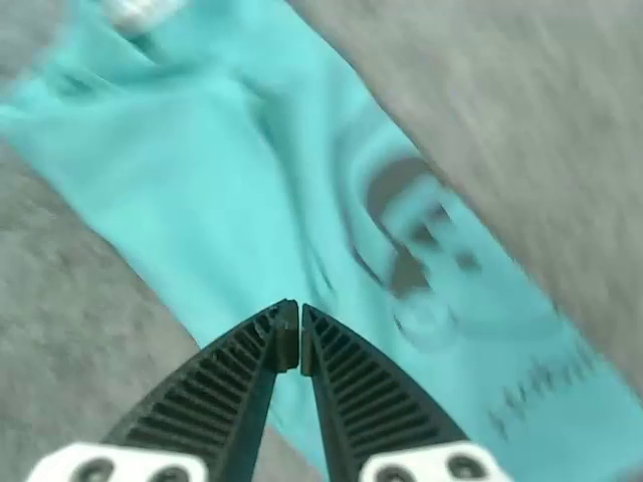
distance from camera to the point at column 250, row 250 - 20.5 cm.
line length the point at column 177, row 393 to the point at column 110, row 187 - 13.1 cm.
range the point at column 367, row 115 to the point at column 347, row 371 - 12.2 cm.
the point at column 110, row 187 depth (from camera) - 19.4 cm.
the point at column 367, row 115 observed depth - 19.3 cm.
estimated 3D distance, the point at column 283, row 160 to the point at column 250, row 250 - 4.3 cm.
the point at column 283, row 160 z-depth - 19.6 cm.
